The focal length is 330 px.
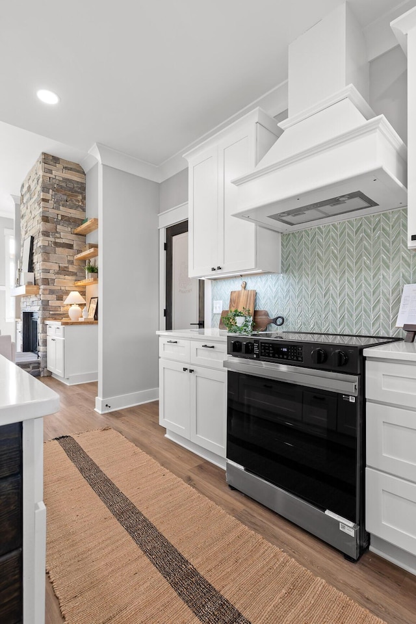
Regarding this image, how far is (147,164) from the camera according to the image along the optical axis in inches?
153

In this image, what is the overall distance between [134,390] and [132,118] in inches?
112

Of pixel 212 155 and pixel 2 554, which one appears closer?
pixel 2 554

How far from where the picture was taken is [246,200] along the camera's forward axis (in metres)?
2.07

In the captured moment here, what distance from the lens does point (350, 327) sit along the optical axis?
212 cm

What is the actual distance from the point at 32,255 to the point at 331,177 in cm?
571

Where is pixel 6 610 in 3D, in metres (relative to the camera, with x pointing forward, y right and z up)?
(0.68, -0.42, -0.62)

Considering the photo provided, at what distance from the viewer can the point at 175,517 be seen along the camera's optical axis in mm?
1777

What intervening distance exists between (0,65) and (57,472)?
292 cm

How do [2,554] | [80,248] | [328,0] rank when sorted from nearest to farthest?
[2,554]
[328,0]
[80,248]

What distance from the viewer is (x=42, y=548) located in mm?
705

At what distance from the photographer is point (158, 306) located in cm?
407

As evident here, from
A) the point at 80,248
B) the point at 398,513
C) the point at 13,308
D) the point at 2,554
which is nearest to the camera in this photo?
the point at 2,554

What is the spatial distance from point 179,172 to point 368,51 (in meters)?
2.16

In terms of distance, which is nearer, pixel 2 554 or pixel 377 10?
pixel 2 554

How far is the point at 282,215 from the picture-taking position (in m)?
2.15

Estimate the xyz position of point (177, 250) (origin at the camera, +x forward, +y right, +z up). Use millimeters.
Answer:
(3830, -355, 721)

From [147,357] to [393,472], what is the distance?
3.00 metres

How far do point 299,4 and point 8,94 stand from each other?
2.30 meters

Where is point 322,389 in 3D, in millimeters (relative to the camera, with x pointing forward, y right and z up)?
(1576, 551, -375)

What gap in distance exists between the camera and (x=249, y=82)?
2.47 metres

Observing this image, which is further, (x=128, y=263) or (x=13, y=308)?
(x=13, y=308)

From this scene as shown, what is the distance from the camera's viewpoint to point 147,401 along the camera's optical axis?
13.0 feet
